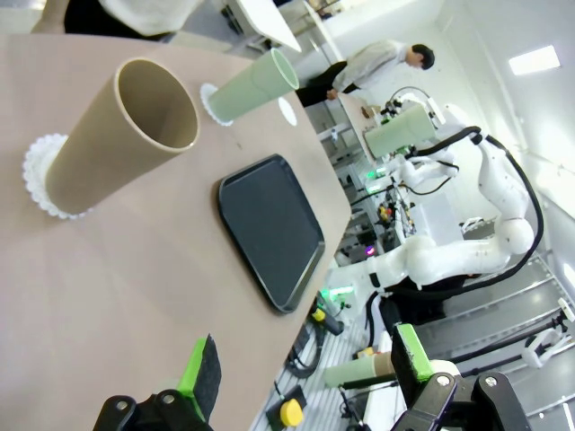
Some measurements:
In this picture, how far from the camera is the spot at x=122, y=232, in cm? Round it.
I'd estimate 34 cm.

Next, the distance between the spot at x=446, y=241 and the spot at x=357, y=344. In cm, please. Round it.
Looks like 154 cm.

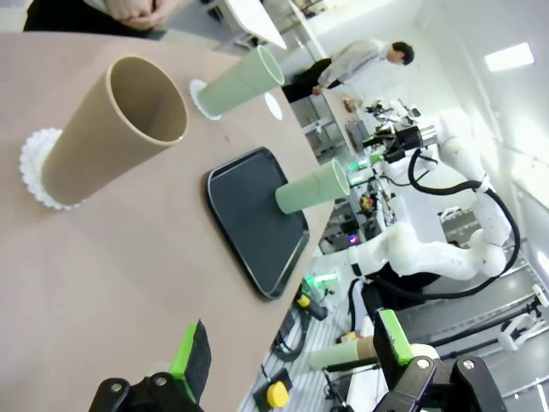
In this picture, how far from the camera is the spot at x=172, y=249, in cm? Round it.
I'd estimate 41 cm.

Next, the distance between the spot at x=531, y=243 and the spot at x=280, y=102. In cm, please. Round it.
Looks like 398 cm.

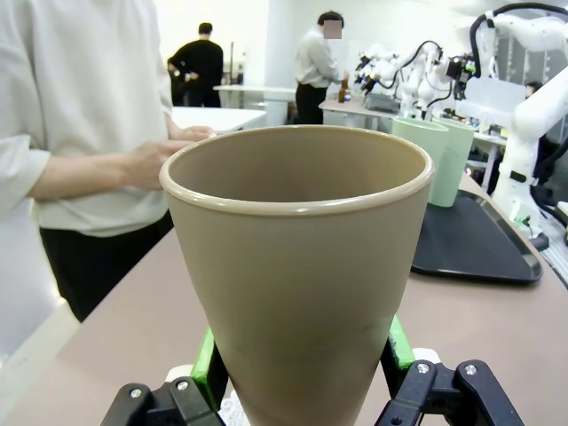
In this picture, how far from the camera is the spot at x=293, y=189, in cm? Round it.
I'd estimate 13 cm.

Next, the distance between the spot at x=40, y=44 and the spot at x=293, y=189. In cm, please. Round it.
Looks like 46 cm.

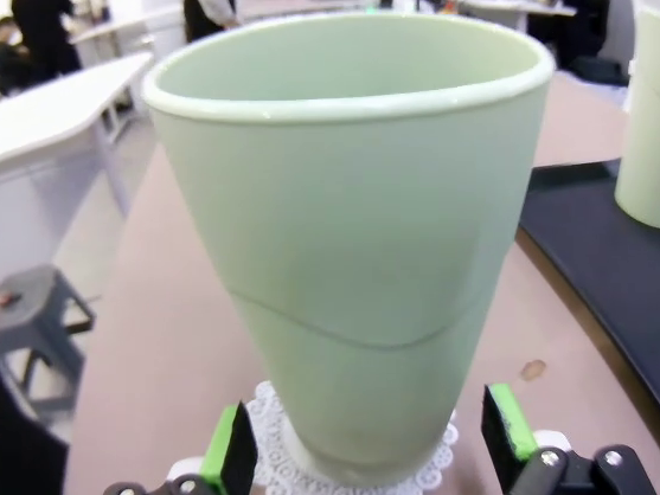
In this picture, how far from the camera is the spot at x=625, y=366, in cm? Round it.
I'd estimate 19 cm.

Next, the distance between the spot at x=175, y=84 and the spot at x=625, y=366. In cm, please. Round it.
Looks like 24 cm.

